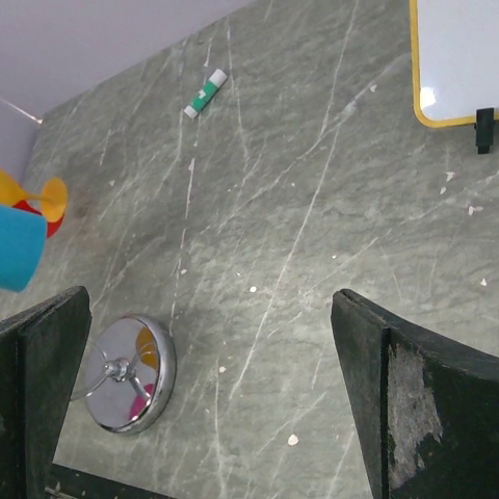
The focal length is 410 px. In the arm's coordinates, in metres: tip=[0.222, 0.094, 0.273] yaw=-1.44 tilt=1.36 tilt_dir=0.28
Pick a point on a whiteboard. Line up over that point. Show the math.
Whiteboard: pixel (480, 51)
Where the gripper would land: (399, 373)
Gap right in the image ≈ 0.122 m
Gap up in the image ≈ 0.248 m
Image right, in the arm's axes = (cos(yaw), sin(yaw)) = (cos(-1.44), sin(-1.44)) = (0.130, -0.991)
Image up, in the arm's axes = (-sin(yaw), cos(yaw)) = (0.991, 0.130)
Move = gap right · image right + gap up · image up = 0.122 · (0.130, -0.991) + 0.248 · (0.991, 0.130) = (0.262, -0.089) m
Target = tip + move = (0.222, 0.094) + (0.262, -0.089) = (0.484, 0.005) m
Distance to move = √(0.262² + (-0.089)²) = 0.277 m
Lined up already (within 0.02 m)? 0.277 ≥ 0.02, so no
